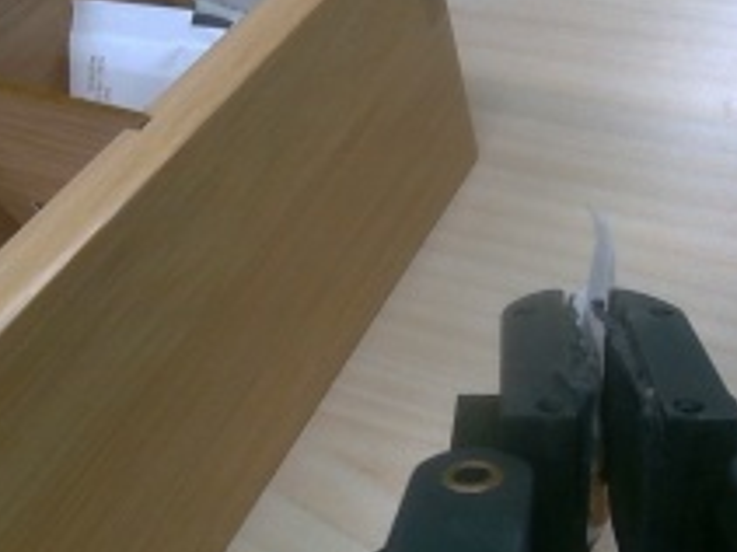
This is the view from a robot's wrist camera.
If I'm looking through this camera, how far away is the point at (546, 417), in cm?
7.4 cm.
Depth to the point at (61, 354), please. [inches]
4.7 in.
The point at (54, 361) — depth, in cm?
11.9 cm.
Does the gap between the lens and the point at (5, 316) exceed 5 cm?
Yep.
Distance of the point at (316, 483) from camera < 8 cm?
Nope.
